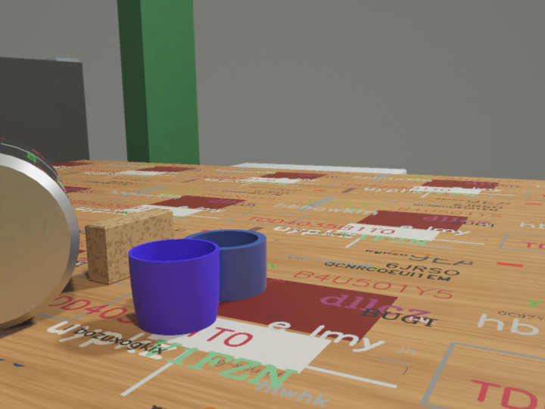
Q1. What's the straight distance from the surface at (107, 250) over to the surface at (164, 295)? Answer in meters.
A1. 0.078

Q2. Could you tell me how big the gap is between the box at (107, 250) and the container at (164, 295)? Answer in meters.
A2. 0.045

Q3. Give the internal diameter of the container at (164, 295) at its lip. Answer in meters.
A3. 0.035

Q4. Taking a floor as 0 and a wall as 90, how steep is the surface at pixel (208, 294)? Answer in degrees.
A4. 87

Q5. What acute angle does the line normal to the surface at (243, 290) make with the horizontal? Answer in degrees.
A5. 3

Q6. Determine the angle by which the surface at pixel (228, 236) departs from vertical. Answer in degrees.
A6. 0

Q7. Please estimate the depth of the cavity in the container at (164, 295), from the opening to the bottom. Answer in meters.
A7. 0.023

